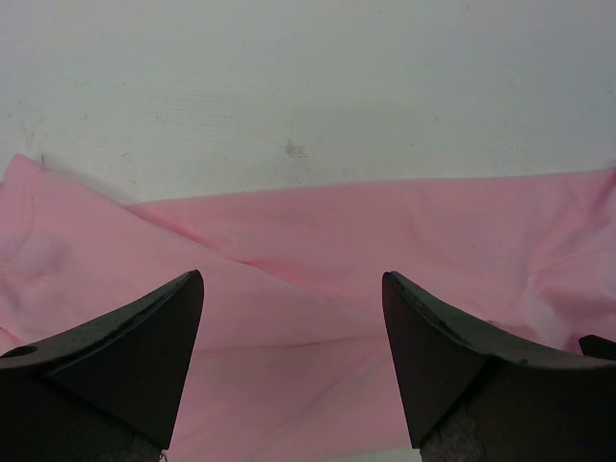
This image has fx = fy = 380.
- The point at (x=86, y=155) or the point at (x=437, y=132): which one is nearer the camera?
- The point at (x=86, y=155)
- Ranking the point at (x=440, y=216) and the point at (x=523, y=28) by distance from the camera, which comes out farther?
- The point at (x=523, y=28)
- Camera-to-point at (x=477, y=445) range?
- About 2.8 inches
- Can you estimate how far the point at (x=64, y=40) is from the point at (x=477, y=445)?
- About 14.8 inches
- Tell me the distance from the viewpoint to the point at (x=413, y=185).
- About 13.3 inches
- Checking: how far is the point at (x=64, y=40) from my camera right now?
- About 11.7 inches
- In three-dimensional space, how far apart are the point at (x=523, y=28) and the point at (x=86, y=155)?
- About 17.2 inches
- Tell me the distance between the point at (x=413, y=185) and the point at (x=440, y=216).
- About 1.4 inches
